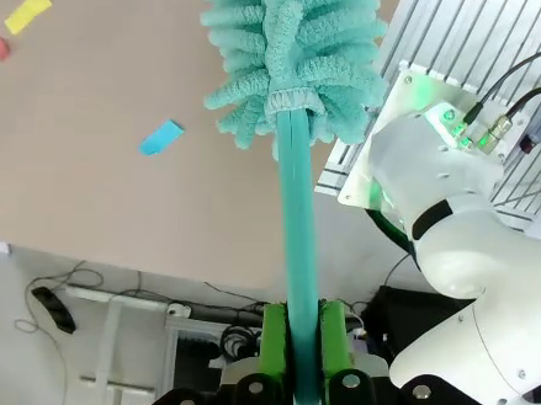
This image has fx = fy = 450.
the spot at (105, 355) depth value - 1.779 m
spatial distance the spot at (89, 345) to the spot at (104, 388) - 0.666 m
the duster at (290, 10)–the spot at (526, 265) distance - 0.350 m
camera-to-duster at (290, 10) distance - 0.123 m
the spot at (526, 265) depth from viewpoint - 0.362 m
viewer distance to the spot at (258, 260) - 0.586 m
depth at the spot at (104, 388) - 1.674 m
more distant of the spot at (410, 106) / the spot at (89, 331) - the spot at (89, 331)
